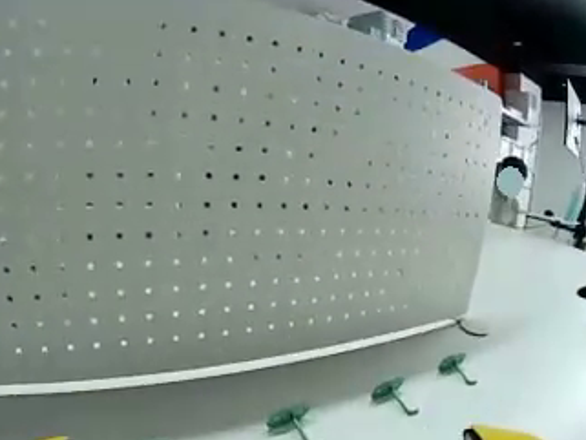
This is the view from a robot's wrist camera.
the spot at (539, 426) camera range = 12.3 inches.
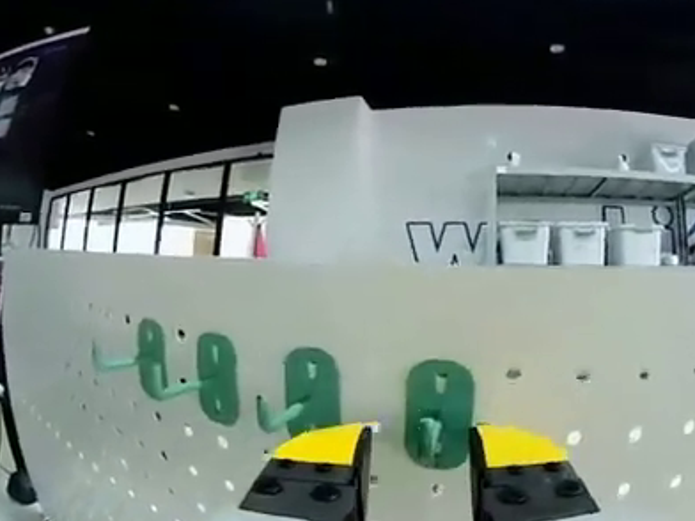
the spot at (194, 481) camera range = 6.8 inches.
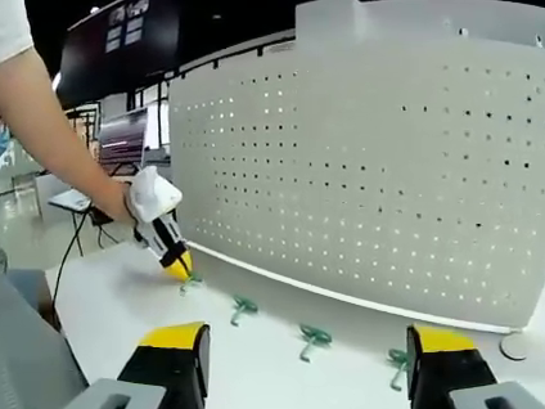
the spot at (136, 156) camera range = 31.0 inches.
